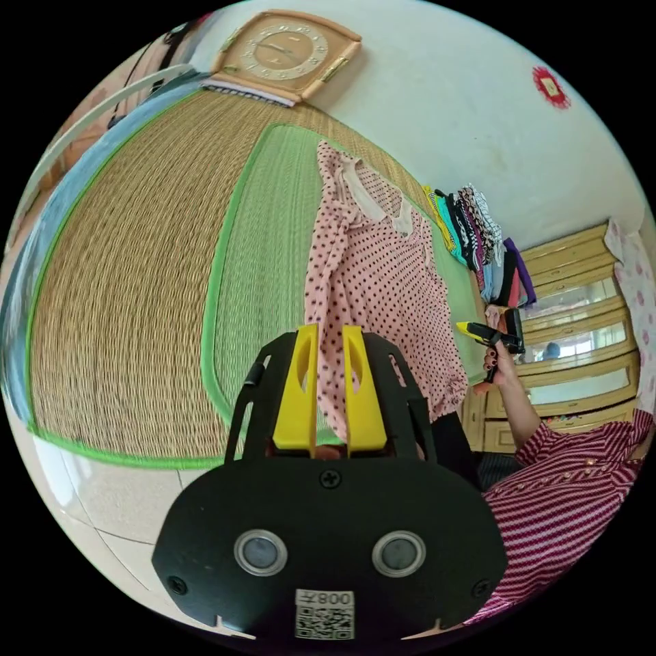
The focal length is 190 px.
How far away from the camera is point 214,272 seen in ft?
0.696

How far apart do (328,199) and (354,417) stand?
15.87 inches

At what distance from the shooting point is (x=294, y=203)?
304 millimetres

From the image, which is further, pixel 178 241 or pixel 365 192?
pixel 365 192

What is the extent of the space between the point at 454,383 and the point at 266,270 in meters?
0.562

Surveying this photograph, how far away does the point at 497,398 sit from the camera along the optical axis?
1332 mm

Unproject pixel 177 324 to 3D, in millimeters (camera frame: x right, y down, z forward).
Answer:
(-177, -10, 178)

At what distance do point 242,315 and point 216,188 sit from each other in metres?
0.221

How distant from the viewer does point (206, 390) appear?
7.27 inches

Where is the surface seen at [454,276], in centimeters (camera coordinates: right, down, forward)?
(58.6, -27.1, 77.9)

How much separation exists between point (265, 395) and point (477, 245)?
104.6cm

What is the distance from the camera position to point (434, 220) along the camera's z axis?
78.6 centimetres

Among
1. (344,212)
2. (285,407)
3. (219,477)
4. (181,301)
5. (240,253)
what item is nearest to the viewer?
(219,477)

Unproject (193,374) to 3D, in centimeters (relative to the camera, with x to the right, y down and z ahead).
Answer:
(-15.6, 4.7, 18.0)

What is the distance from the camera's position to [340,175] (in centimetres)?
38.5

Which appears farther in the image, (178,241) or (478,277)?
(478,277)

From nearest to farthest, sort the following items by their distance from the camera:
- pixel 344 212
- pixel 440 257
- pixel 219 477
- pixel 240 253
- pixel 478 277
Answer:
1. pixel 219 477
2. pixel 240 253
3. pixel 344 212
4. pixel 440 257
5. pixel 478 277

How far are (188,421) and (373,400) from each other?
0.688ft

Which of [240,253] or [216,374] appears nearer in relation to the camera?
[216,374]

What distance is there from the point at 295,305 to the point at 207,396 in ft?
0.559

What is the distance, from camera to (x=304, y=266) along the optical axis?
0.964ft

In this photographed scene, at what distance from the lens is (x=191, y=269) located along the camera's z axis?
0.640ft

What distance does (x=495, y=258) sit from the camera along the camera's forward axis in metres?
0.723
